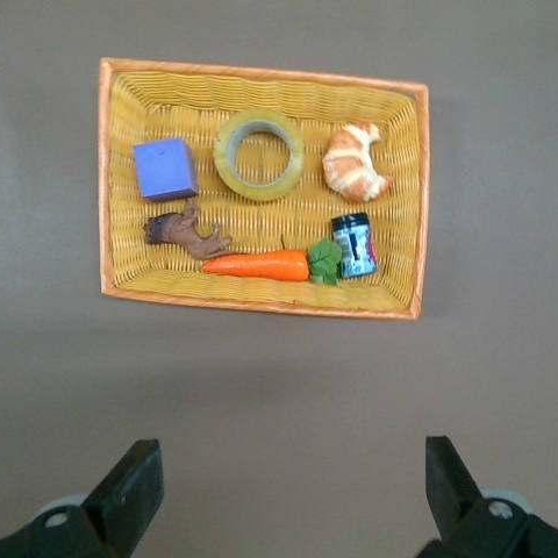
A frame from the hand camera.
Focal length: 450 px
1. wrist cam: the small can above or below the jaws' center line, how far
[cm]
Go 7.7 cm up.
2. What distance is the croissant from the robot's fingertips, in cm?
44.4 cm from the fingertips.
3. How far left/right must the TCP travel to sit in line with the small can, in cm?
That's 4.9 cm to the right.
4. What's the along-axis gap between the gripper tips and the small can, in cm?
41.5 cm forward.
